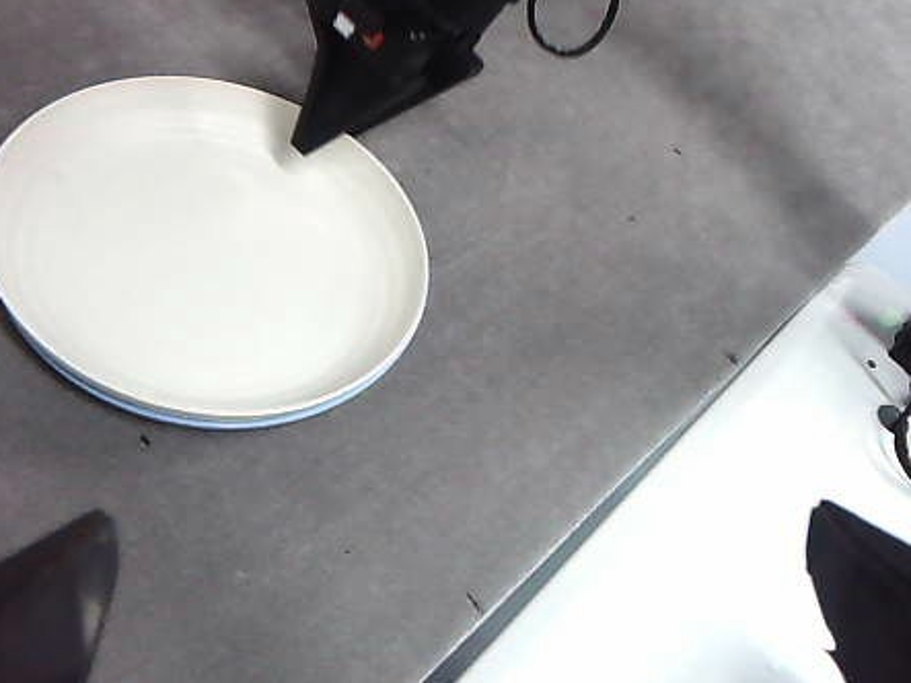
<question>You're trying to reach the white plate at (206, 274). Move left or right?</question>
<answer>left</answer>
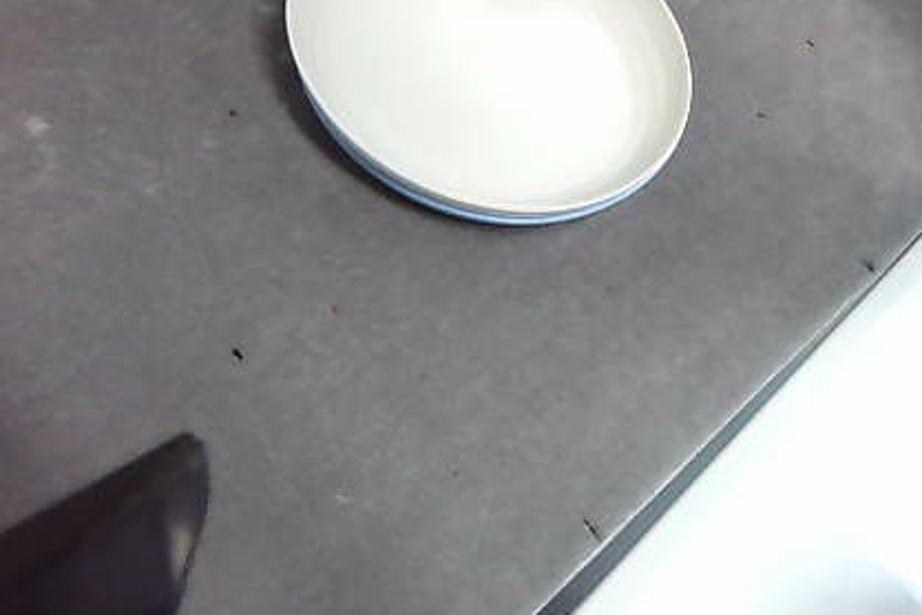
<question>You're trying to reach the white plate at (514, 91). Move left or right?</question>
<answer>left</answer>
